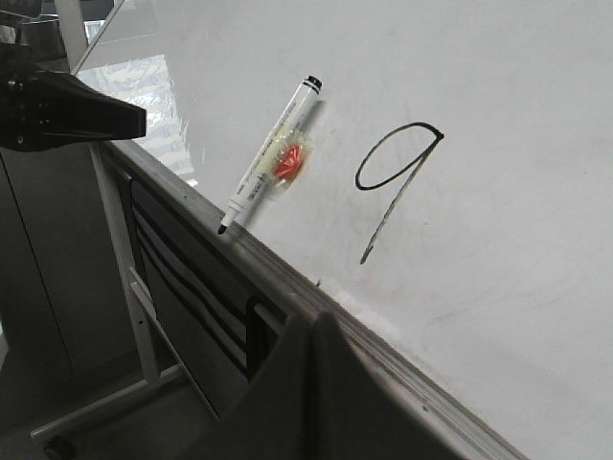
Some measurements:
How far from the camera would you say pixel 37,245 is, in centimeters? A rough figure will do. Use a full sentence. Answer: Pixel 37,245 sits 105 centimeters from the camera.
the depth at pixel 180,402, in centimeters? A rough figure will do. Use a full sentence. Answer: Along the camera's viewing axis, pixel 180,402 is 132 centimeters out.
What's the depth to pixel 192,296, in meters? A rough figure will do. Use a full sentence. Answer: Relative to the camera, pixel 192,296 sits at a depth of 0.57 meters.
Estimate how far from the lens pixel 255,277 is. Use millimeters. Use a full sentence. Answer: The estimated depth of pixel 255,277 from the camera is 342 millimeters.
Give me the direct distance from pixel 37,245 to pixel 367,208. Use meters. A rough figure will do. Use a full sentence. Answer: distance from pixel 37,245 to pixel 367,208 is roughly 0.99 meters
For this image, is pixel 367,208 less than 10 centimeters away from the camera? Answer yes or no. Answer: No
